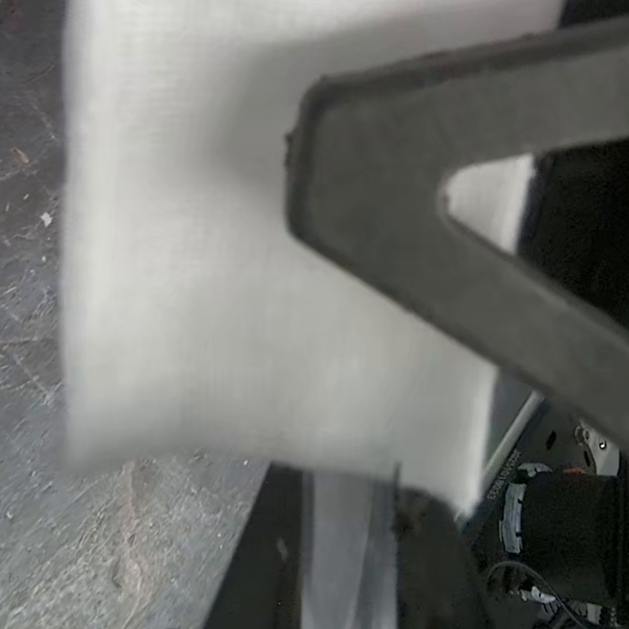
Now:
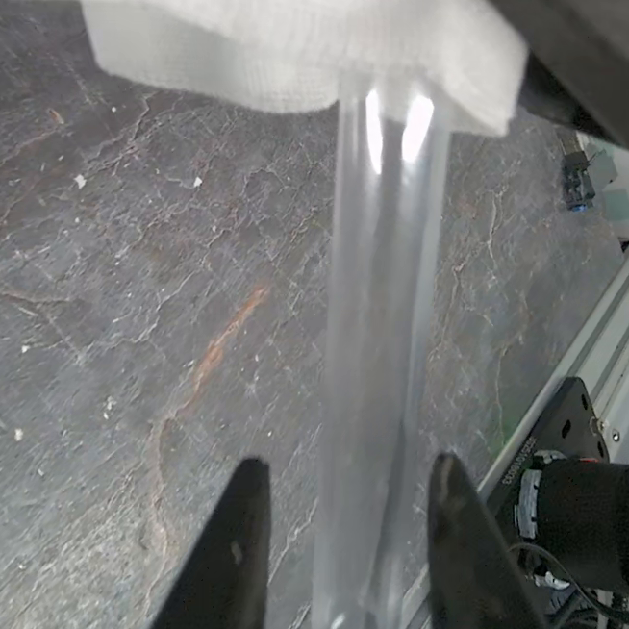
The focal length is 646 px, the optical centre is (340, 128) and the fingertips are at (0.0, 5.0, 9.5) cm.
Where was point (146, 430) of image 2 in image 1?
[118, 466]
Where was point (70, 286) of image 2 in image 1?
[37, 325]
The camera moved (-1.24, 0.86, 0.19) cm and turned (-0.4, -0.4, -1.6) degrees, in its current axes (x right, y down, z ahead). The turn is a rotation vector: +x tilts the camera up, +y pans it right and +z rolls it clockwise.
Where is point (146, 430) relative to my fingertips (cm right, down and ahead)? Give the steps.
In image 1: (118, 466)
Lens distortion: small
With the camera's turn undone = (118, 466) rotated by (0.4, 0.4, 1.6) degrees = (115, 453)
Shift in x = 115 - 146 = -31 px
Pixels from centre = 115 - 340 = -225 px
Depth = (focal length × move right - pixels from centre × move ahead) / shift = (646 × (-1.24) - (-225) × 0.19) / (-31) = (-801.04 - (-42.75)) / (-31) = -758.29 / (-31) = 24.5 cm
Right of the camera ≈ -7.4 cm
Down from the camera ≈ 10.8 cm
From the fingertips = (right, down, depth) - fingertips = (-7.4, 10.8, 24.5) - (0.0, 5.0, 9.5) = (-7.4, 5.8, 15.0) cm
Between the fingers? no
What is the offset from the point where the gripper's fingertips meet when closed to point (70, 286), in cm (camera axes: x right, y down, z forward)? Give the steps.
In image 1: (37, 325)
Lens distortion: small
With the camera's turn undone = (37, 325) rotated by (0.4, 0.4, 1.6) degrees = (38, 311)
Shift in x = 38 - 70 = -32 px
Pixels from centre = 38 - 340 = -302 px
Depth = (focal length × move right - pixels from centre × move ahead) / shift = (646 × (-1.24) - (-302) × 0.19) / (-32) = (-801.04 - (-57.38)) / (-32) = -743.66 / (-32) = 23.2 cm
Right of the camera ≈ -9.7 cm
Down from the camera ≈ 5.3 cm
From the fingertips = (right, down, depth) - fingertips = (-9.7, 5.3, 23.2) - (0.0, 5.0, 9.5) = (-9.7, 0.3, 13.7) cm
Between the fingers? no
